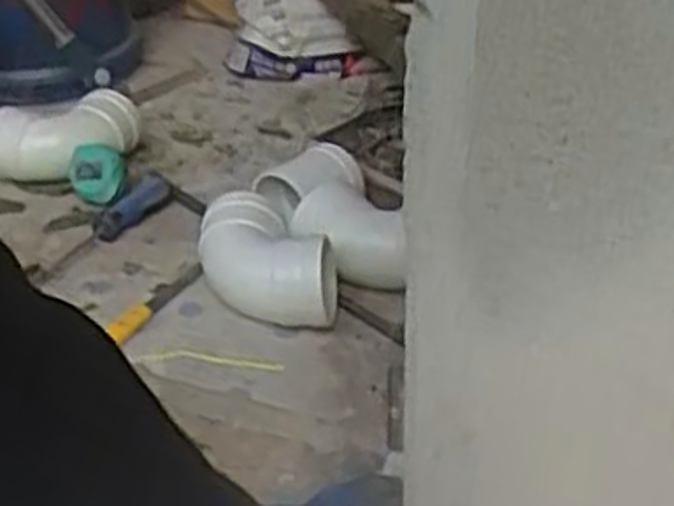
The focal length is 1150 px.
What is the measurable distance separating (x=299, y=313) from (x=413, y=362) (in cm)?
51.4

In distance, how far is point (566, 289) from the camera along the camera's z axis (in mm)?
465

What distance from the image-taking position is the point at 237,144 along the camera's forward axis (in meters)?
1.373

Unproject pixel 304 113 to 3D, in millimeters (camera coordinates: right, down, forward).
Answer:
(-41, -177, 1451)

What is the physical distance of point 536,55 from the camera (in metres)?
0.416

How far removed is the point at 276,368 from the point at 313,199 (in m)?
0.194

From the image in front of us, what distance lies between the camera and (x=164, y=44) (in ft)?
5.301

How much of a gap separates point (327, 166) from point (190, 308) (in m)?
0.221

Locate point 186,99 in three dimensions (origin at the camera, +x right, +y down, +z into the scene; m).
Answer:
(-0.196, -0.200, 1.487)

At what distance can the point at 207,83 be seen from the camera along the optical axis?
5.032 feet

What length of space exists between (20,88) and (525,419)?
1.092 m

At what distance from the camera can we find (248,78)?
1528 mm

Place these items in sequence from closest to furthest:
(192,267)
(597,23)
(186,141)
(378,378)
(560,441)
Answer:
(597,23), (560,441), (378,378), (192,267), (186,141)

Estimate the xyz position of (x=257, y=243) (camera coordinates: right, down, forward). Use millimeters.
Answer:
(-73, -9, 1053)

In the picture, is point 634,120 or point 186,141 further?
point 186,141

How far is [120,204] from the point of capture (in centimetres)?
123.0

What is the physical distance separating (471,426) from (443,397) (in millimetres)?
18

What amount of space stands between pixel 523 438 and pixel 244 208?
2.036 ft

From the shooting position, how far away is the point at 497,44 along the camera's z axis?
1.365ft

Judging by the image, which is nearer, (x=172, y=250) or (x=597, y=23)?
(x=597, y=23)

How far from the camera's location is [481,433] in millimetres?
527

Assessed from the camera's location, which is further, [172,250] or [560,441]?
[172,250]

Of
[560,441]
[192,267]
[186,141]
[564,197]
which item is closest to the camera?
[564,197]
